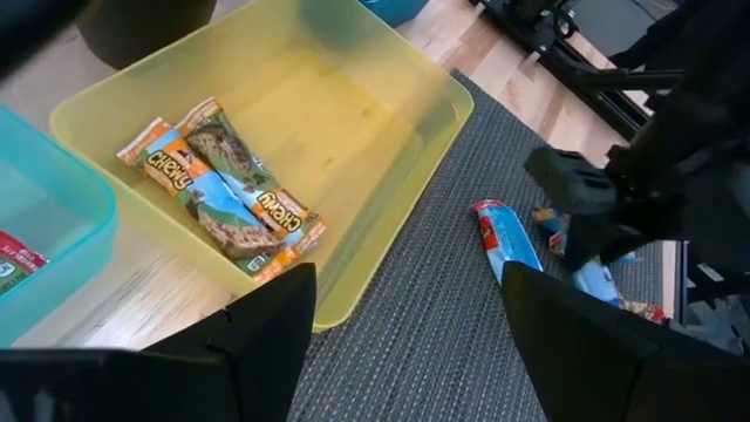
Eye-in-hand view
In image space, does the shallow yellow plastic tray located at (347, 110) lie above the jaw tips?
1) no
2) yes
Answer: 2
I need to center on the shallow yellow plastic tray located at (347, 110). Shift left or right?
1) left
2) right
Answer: 1
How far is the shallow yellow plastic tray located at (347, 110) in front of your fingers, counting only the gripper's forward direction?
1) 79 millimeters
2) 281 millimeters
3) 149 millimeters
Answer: 2
